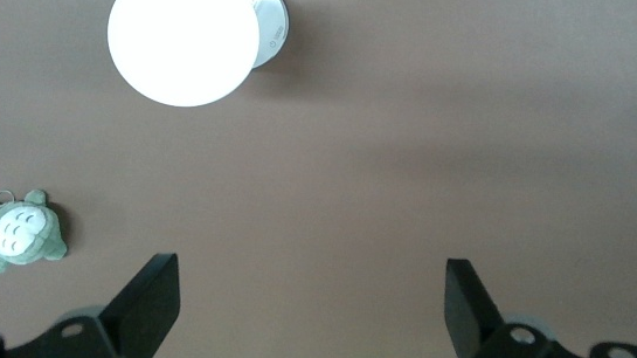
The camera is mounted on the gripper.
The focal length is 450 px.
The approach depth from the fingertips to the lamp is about twenty centimetres.
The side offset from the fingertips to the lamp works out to eleven centimetres to the left.
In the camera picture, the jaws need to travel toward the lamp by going up.
